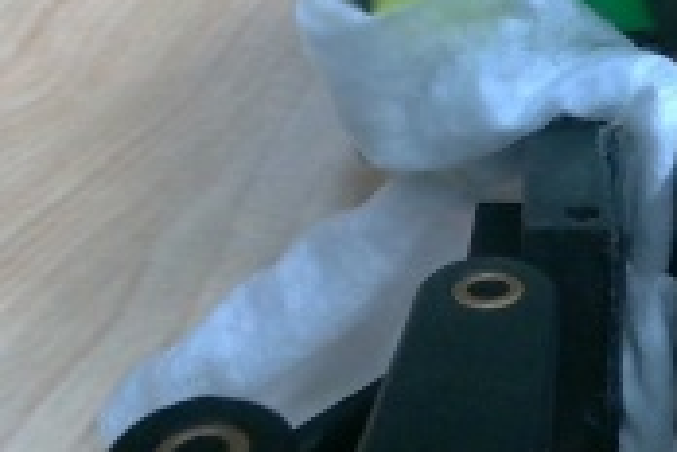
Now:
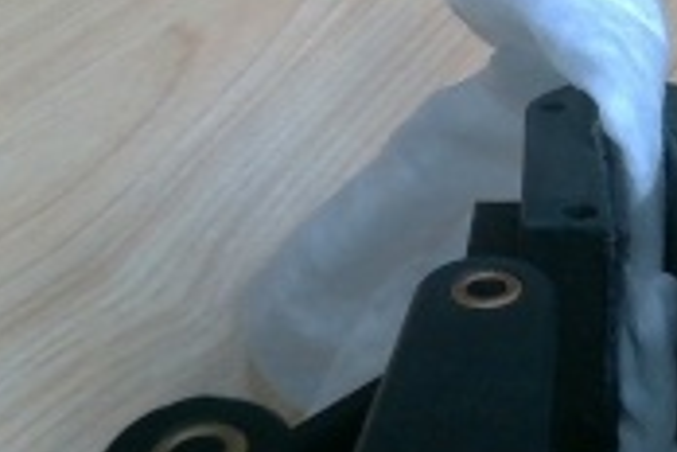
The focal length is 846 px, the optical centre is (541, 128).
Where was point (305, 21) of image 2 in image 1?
out of view
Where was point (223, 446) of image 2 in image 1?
on the gripper
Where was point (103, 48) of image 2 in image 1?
out of view
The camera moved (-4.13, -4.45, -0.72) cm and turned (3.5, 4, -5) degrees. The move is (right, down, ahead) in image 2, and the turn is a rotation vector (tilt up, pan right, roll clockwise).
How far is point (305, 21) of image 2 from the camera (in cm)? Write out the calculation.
In image 1: out of view, so can't triangulate
Depth by eye ≈ 20.1 cm
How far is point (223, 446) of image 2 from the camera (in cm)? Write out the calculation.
In image 1: it moves with the camera, so can't triangulate
Depth by eye ≈ 6.0 cm
